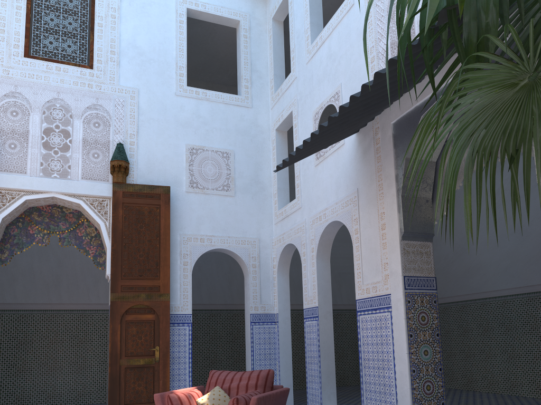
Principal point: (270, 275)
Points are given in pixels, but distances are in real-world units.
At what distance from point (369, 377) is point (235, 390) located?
100cm

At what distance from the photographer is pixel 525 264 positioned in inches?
236

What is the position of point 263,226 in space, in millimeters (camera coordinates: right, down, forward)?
(-82, -564, 5322)

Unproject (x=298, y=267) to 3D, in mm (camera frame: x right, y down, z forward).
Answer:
(487, -136, 7972)

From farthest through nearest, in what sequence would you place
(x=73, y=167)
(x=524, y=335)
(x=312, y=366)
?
(x=524, y=335), (x=73, y=167), (x=312, y=366)

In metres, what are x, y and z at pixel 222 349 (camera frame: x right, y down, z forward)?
(-0.75, 1.17, 7.27)

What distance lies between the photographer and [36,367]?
6289 millimetres

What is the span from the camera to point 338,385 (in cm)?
794

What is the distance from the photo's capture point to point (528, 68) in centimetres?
171

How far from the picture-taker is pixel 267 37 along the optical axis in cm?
571

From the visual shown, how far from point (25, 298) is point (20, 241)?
205 centimetres

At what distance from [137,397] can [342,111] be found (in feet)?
10.8

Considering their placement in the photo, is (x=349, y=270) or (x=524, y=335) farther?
(x=349, y=270)

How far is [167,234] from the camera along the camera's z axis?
4.77 metres

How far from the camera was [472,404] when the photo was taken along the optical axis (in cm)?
544

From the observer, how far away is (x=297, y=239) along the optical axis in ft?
15.5

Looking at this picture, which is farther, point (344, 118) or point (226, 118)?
point (226, 118)

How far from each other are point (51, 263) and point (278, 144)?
3658 millimetres

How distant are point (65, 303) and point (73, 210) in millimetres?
2174

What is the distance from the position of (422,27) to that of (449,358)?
6196 millimetres

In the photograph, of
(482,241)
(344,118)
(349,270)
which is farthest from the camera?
(349,270)

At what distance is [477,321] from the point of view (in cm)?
668

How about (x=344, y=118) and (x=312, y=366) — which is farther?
(x=312, y=366)
